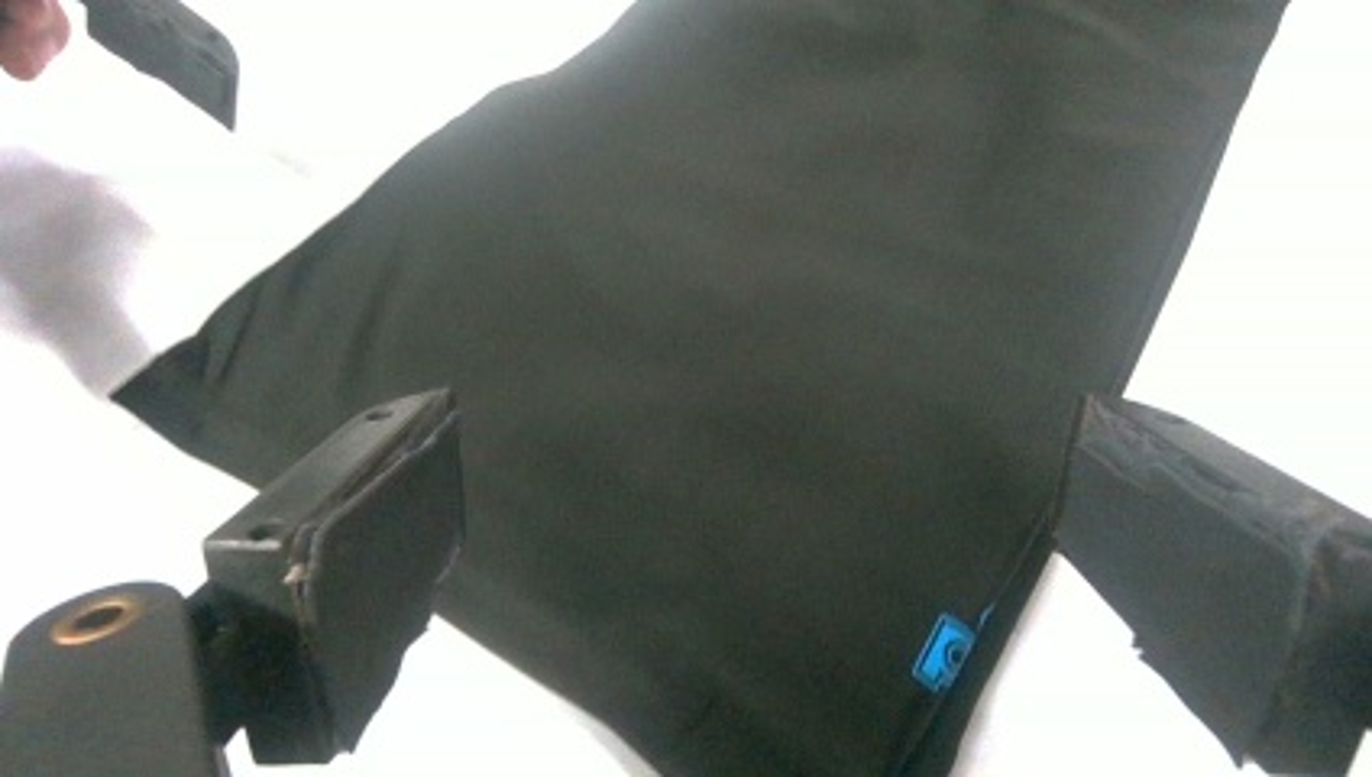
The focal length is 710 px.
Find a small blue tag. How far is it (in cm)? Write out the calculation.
Location: (949, 642)
Edges: (927, 688), (961, 621)
Apparent size = sqrt((961 - 927)^2 + (688 - 621)^2) = 75 px
Actual size: about 1.3 cm
Distance = focal length * actual size / apparent size = 710 * 1.3 / 75 = 12.3 cm
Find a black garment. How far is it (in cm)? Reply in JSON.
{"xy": [768, 263], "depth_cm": 17.5}
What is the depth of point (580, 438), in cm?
15.7
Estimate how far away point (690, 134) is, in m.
0.21
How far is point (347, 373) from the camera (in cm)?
18.4
